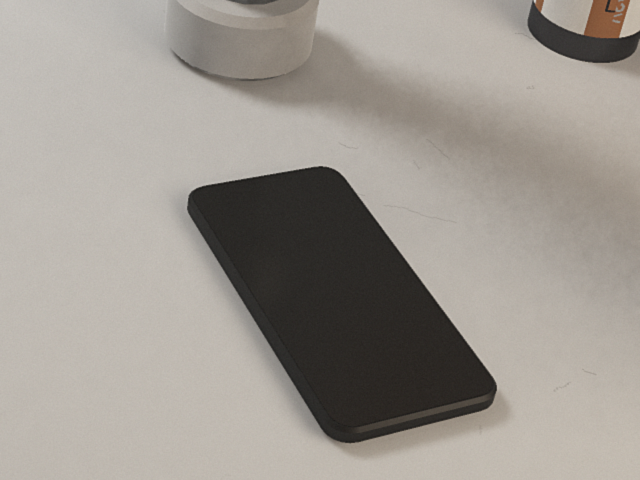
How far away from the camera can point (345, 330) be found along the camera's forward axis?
0.62 m

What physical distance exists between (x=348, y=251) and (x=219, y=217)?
5.5 cm

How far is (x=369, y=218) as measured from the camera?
673 millimetres

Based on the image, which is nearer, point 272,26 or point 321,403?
point 321,403

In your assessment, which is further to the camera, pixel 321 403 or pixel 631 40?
pixel 631 40

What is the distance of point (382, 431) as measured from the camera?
1.910ft

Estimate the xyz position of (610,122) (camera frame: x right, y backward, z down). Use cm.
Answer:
(14.0, -77.2, -5.7)

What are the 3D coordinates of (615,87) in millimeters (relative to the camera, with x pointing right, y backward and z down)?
(147, -797, -76)

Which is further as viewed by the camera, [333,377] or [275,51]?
[275,51]

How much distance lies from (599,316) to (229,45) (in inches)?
8.41

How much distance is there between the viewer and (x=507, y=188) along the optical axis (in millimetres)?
718

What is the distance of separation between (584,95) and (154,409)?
1.018ft

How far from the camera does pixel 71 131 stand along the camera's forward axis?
705 millimetres

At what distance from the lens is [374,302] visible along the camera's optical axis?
0.63 meters

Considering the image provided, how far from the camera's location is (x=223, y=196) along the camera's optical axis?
670 mm

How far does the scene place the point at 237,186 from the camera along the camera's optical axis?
0.68m

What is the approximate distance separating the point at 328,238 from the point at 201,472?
13.6 cm
